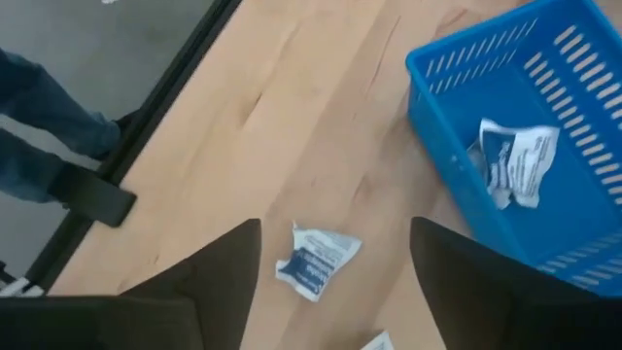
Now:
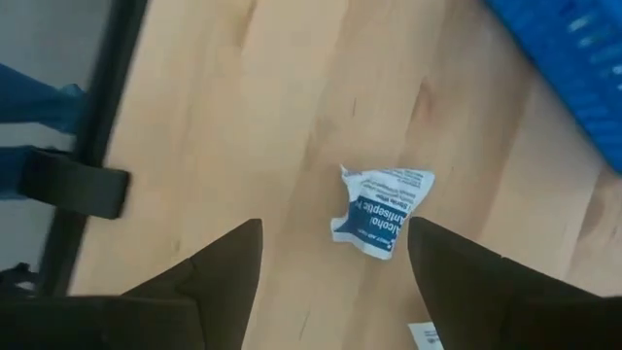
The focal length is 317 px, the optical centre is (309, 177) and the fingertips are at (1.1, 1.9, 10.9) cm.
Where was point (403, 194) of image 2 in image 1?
[334, 252]
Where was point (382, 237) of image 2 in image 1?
[312, 282]
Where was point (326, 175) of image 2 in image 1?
[281, 227]
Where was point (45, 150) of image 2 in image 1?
[79, 165]
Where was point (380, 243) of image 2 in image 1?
[310, 286]
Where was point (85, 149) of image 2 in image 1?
[109, 171]
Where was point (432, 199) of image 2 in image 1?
[356, 262]
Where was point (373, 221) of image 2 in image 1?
[308, 268]
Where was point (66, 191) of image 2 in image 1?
[85, 198]
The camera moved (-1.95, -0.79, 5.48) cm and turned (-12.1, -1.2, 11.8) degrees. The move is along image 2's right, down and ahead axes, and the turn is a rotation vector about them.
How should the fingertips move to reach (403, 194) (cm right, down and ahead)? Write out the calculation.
In image 1: (334, 252)
Lens distortion: small
Without the rotation = (334, 252) rotated by (12.1, 1.2, -11.8) degrees = (348, 177)
Parallax in x = 348 - 403 = -55 px
Pixels from centre = 348 - 309 = 39 px
Depth = (focal length × move right - pixels from centre × move ahead) / parallax = (317 × (-1.95) - 39 × 5.48) / (-55) = (-618.15 - 213.72) / (-55) = -831.87 / (-55) = 15.1 cm
Right of the camera = (x - centre x) × depth / focal length = (403 - 309) × 15.1 / 317 = 4.5 cm
Down from the camera = (y - centre y) × depth / focal length = (194 - 177) × 15.1 / 317 = 0.8 cm
From the fingertips = (right, down, depth) - fingertips = (4.5, 0.8, 15.1) - (1.1, 1.9, 10.9) = (3.4, -1.1, 4.2) cm
Between the fingers? no
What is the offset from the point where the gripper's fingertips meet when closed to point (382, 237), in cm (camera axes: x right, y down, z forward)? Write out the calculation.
In image 1: (312, 282)
Lens distortion: small
Without the rotation = (312, 282) rotated by (12.1, 1.2, -11.8) degrees = (332, 209)
Parallax in x = 332 - 382 = -50 px
Pixels from centre = 332 - 309 = 23 px
Depth = (focal length × move right - pixels from centre × move ahead) / parallax = (317 × (-1.95) - 23 × 5.48) / (-50) = (-618.15 - 126.04) / (-50) = -744.19 / (-50) = 14.9 cm
Right of the camera = (x - centre x) × depth / focal length = (382 - 309) × 14.9 / 317 = 3.4 cm
Down from the camera = (y - centre y) × depth / focal length = (237 - 177) × 14.9 / 317 = 2.8 cm
From the fingertips = (right, down, depth) - fingertips = (3.4, 2.8, 14.9) - (1.1, 1.9, 10.9) = (2.3, 0.9, 4.0) cm
Between the fingers? no
